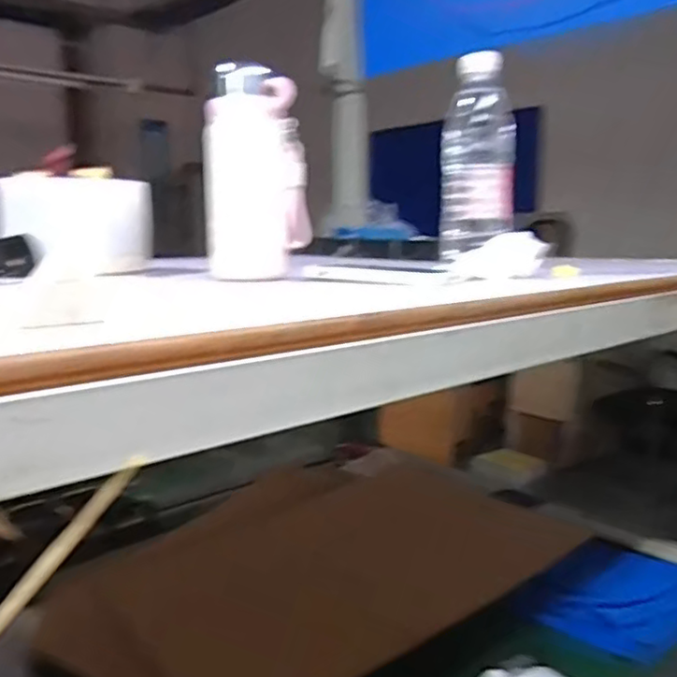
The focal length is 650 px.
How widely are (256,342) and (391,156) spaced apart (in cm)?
121.2

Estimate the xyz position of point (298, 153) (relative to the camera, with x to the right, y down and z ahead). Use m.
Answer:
(-0.039, -0.183, 0.643)

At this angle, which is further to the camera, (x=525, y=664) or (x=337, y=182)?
(x=337, y=182)

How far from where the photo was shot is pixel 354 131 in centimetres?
146.5

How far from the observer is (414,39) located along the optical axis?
140.9 cm

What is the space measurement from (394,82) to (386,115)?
0.068 meters

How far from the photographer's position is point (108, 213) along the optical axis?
761mm

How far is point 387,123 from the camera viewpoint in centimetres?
143.7

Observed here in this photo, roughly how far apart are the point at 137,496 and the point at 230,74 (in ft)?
2.817

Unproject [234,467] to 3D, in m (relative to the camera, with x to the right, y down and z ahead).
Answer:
(-0.233, 0.287, 1.450)

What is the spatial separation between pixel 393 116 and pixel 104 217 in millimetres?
849

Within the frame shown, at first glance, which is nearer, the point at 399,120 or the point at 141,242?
the point at 141,242

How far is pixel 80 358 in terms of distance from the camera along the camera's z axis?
0.886 feet

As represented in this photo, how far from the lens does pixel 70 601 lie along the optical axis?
2.704ft

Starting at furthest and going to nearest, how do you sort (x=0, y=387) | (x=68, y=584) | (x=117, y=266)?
(x=68, y=584) → (x=117, y=266) → (x=0, y=387)

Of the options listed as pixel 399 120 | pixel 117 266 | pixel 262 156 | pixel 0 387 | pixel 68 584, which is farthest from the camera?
pixel 399 120

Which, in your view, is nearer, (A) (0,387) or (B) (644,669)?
(A) (0,387)

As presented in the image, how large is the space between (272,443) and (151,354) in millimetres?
1209

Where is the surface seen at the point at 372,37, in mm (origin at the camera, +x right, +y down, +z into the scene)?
(76, -671, 1451)

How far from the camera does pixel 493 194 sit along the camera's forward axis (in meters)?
0.692

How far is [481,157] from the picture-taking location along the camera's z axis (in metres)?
0.710

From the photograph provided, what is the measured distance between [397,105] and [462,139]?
0.782 meters

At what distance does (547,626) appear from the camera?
84.7 centimetres
